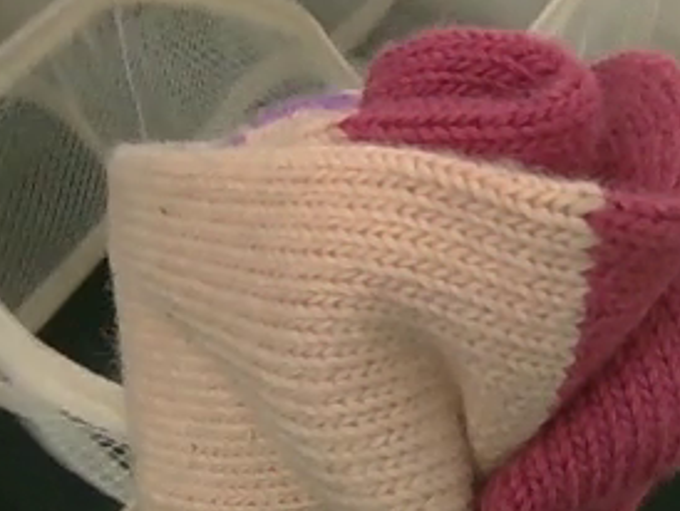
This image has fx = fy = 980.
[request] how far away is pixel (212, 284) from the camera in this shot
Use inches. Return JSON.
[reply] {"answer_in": 3.4}
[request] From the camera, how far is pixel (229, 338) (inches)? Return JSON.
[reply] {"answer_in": 3.4}
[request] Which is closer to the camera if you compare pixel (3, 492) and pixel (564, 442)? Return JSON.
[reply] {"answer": "pixel (564, 442)"}
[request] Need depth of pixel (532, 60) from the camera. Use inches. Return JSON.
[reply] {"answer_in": 3.1}
